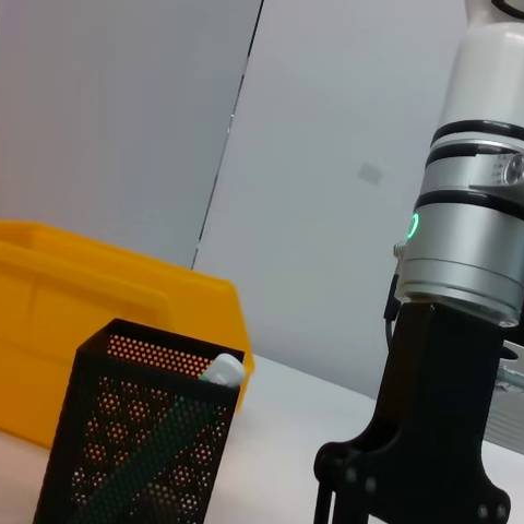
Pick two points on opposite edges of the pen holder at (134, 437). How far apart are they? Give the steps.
Actual size ≈ 6.9 cm
Edge pixels: (60, 417), (221, 458)
Size in the image = √((221 − 60)² + (458 − 417)²) = 166 px
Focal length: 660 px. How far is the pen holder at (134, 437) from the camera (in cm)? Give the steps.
Distance from the camera = focal length × actual size / size in the image = 660 × 6.9 / 166 = 27.4 cm
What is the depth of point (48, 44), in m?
0.565
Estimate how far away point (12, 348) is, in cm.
42.6
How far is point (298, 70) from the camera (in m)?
0.872
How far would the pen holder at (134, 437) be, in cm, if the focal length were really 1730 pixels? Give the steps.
Distance from the camera = focal length × actual size / size in the image = 1730 × 6.9 / 166 = 71.9 cm
